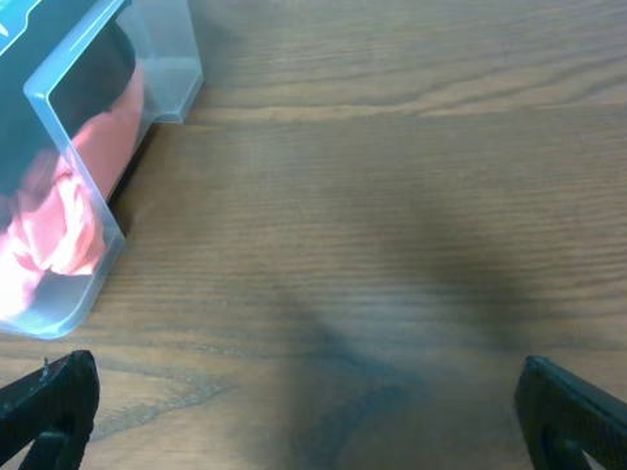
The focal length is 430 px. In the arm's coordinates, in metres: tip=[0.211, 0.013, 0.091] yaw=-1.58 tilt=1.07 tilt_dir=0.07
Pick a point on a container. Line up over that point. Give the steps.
Container: pixel (30, 102)
Spot straight below the gripper: (340, 460)
Gap right in the image: about -0.122 m
Gap up in the image: about 0.125 m
Image right, in the arm's axes = (cos(yaw), sin(yaw)) = (cos(-1.58), sin(-1.58)) = (-0.009, -1.000)
Image up, in the arm's axes = (-sin(yaw), cos(yaw)) = (1.000, -0.009)
Move = gap right * image right + gap up * image up = -0.122 * (-0.009, -1.000) + 0.125 * (1.000, -0.009) = (0.126, 0.121) m
Goal = tip + move = (0.211, 0.013) + (0.126, 0.121) = (0.337, 0.134) m
Distance to move = sqrt(0.126^2 + 0.121^2) = 0.175 m
Lined up to begin with (within 0.02 m)? 0.175 >= 0.02, so no
